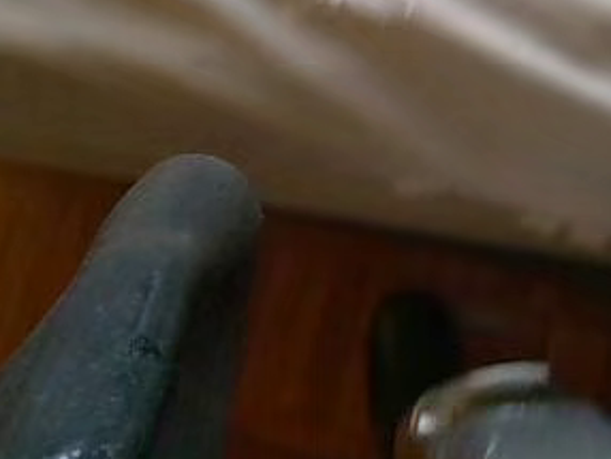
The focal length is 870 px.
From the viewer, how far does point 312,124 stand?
0.298 meters

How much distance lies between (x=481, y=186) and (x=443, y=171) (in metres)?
0.015

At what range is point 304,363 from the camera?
27.96 inches

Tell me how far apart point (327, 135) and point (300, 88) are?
22mm

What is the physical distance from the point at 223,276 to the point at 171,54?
219 millimetres

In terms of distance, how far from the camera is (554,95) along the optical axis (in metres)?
0.262

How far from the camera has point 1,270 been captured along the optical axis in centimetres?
75.9

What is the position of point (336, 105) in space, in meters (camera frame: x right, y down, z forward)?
(0.011, -0.041, 0.288)

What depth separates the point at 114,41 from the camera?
292 mm

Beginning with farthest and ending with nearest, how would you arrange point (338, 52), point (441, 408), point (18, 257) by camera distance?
1. point (18, 257)
2. point (441, 408)
3. point (338, 52)

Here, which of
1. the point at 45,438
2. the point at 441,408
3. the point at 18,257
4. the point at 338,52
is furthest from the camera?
the point at 18,257

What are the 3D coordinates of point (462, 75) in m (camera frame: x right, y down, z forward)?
(0.049, -0.048, 0.264)

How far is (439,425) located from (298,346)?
39.1cm

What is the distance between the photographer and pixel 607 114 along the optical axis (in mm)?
264

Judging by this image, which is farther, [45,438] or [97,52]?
[97,52]

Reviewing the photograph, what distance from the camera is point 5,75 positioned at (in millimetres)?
311

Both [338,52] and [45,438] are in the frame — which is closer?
[45,438]

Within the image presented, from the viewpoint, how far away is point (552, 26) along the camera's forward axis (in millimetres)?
252

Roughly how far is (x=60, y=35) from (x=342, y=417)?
0.478 m

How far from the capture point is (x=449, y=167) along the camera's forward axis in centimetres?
30.0

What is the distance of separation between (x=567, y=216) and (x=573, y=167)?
0.027 metres

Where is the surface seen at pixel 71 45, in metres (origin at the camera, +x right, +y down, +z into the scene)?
(-0.078, -0.062, 0.296)
